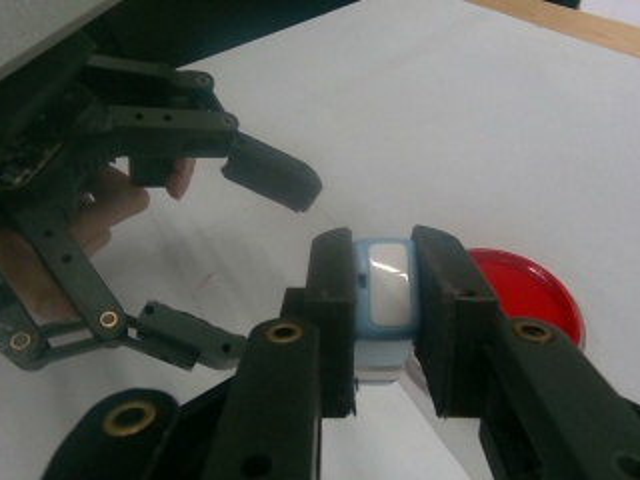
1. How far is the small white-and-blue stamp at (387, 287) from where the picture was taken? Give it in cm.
9.0 centimetres from the camera.
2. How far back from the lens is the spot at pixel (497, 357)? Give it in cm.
Looks like 6.9 centimetres.
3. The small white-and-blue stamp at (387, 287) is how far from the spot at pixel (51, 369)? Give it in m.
approx 0.211 metres
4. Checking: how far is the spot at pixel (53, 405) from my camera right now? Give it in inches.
Depth: 8.4 inches.
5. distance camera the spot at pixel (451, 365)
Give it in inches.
2.9 inches.
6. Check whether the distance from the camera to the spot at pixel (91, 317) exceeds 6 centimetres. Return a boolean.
true
